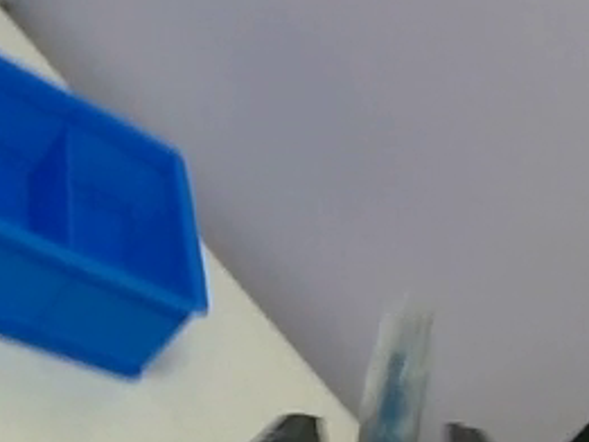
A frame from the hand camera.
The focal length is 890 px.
deeper of the spot at 199,84 and the spot at 64,418: the spot at 199,84
line length the spot at 199,84 to the spot at 495,93: 11 inches
the spot at 280,368 depth value: 31 inches
range to the spot at 454,14: 30 inches
